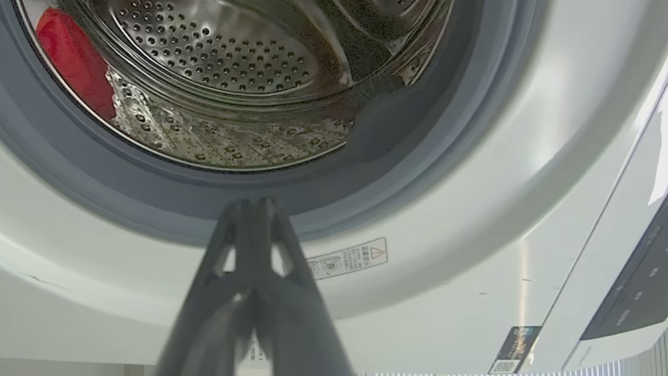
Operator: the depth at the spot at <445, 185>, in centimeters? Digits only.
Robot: 33.9
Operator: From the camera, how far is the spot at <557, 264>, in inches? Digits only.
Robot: 14.4
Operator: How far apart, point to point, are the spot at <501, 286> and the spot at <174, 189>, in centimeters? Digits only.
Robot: 25.5
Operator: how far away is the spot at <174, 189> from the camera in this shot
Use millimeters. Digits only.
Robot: 378
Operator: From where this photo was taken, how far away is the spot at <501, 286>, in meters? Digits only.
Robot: 0.372
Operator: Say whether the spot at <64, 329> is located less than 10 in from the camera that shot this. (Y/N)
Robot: N
